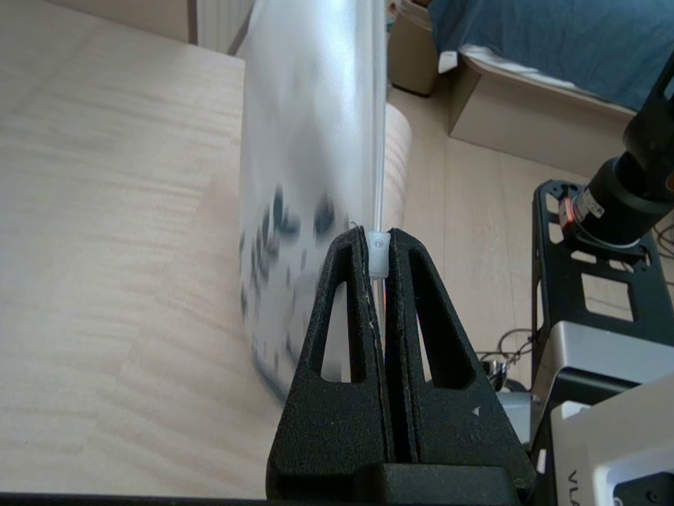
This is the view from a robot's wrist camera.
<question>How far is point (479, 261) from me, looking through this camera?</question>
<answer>Somewhere near 129.8 cm.</answer>
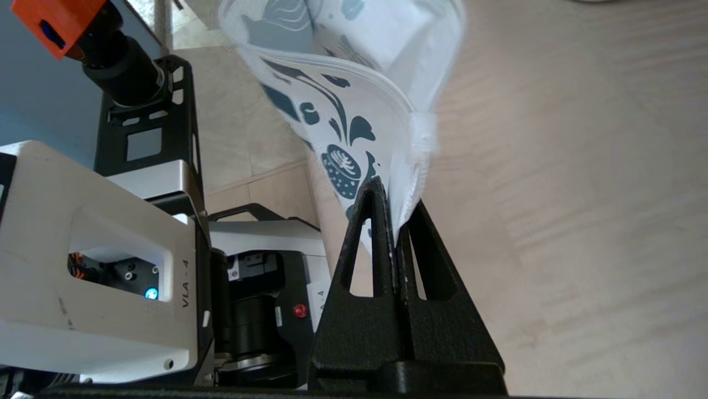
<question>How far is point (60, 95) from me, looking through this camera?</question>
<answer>Somewhere near 88.3 cm.</answer>
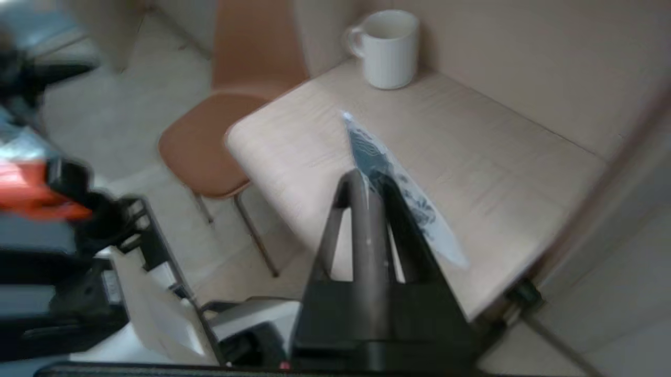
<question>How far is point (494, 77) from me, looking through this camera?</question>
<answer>Somewhere near 50.2 cm.</answer>
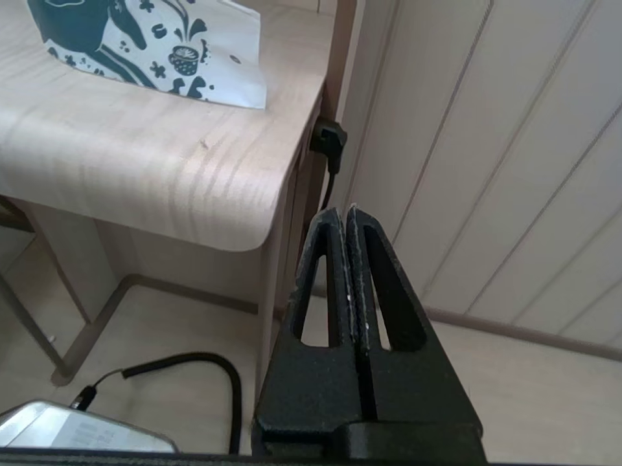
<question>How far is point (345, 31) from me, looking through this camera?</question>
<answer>Somewhere near 39.3 cm.</answer>
